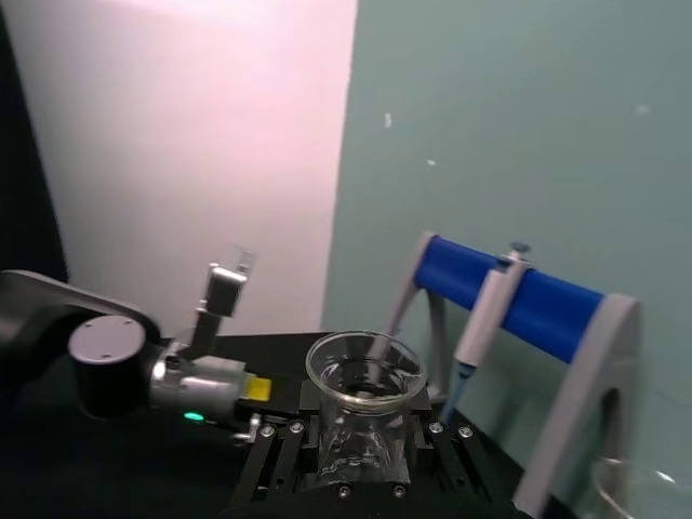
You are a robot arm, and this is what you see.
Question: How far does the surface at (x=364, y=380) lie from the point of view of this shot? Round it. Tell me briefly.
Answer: Approximately 18 cm.

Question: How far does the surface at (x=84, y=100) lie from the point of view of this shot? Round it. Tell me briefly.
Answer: Approximately 87 cm.

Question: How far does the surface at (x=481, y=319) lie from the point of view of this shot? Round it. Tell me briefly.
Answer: Approximately 44 cm.

